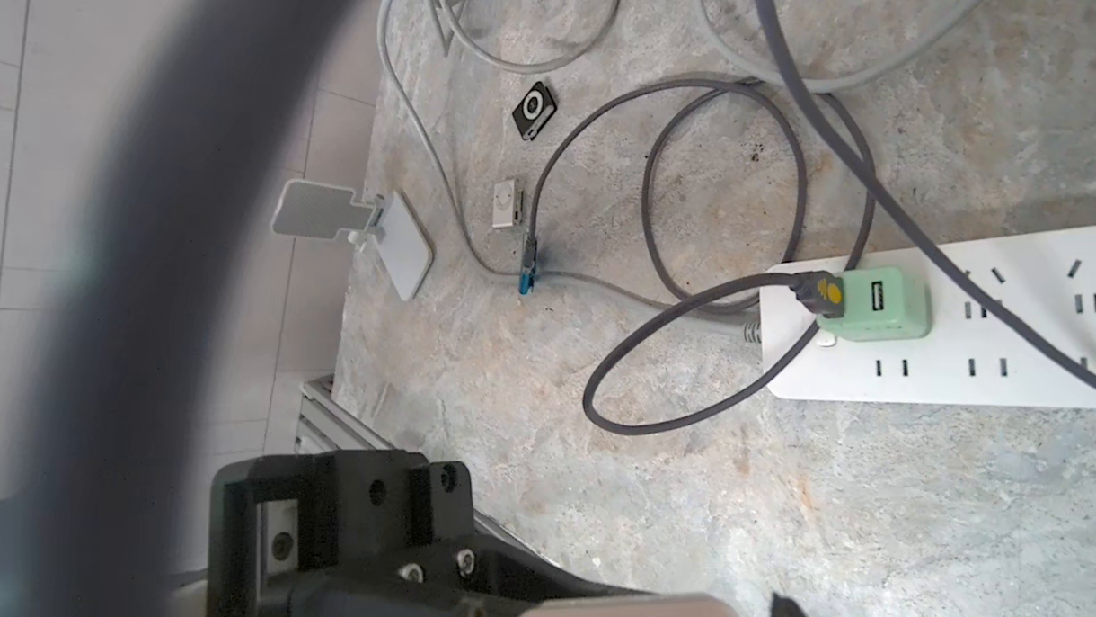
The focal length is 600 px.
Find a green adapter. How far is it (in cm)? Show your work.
Location: (888, 303)
Endpoints: (871, 269), (875, 339)
Size in pixels = sqrt((875 - 871)**2 + (339 - 269)**2) = 70 px
True size ~ 3.3 cm
Distance = focal length * true size / size in pixels = 600 * 3.3 / 70 = 28.3 cm
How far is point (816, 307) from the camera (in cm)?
30.7
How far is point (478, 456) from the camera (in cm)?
56.7
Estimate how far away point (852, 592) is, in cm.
34.3
